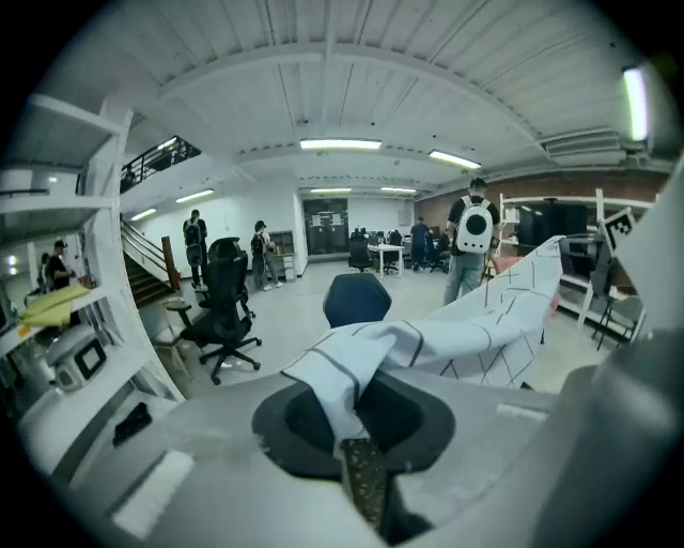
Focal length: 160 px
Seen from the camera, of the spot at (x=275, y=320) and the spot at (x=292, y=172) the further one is the spot at (x=292, y=172).
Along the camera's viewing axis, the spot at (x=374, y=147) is 1.99 meters out.
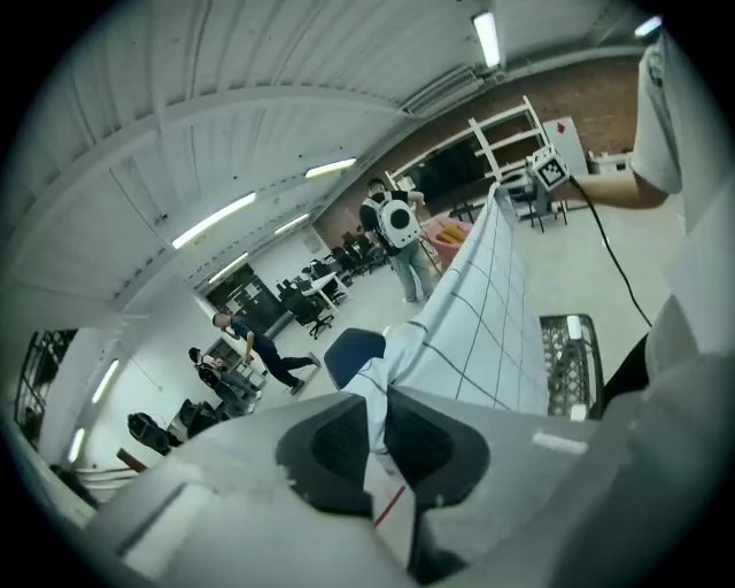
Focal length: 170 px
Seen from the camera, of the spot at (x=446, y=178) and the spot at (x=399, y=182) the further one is the spot at (x=399, y=182).
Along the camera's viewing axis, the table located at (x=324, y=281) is 3.65 meters out.
